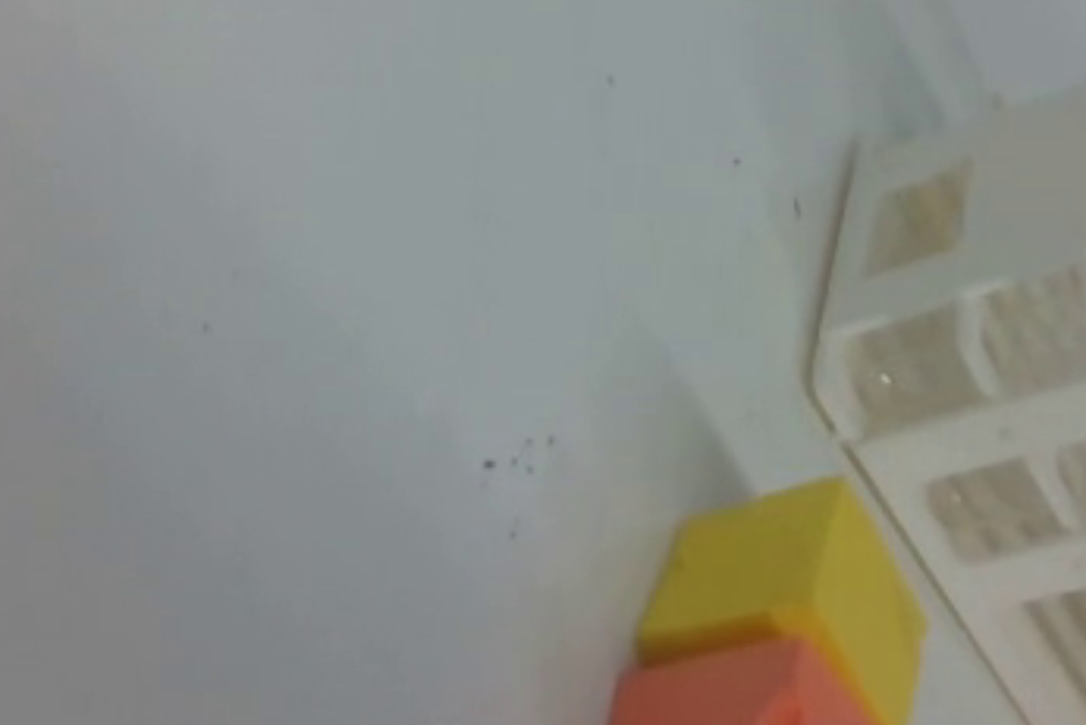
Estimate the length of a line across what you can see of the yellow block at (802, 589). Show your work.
Real size ≈ 4.6 cm
Opposite edges: (673, 547), (924, 629)
Size in pixels = √((924 − 673)² + (629 − 547)²) = 264 px
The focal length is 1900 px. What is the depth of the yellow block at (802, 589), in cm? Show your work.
Depth = focal length × real size / size in pixels = 1900 × 4.6 / 264 = 33.1 cm
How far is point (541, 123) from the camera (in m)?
0.358
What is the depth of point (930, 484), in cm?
42.2
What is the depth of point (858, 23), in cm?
53.7
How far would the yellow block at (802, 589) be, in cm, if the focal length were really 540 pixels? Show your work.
Depth = focal length × real size / size in pixels = 540 × 4.6 / 264 = 9.4 cm
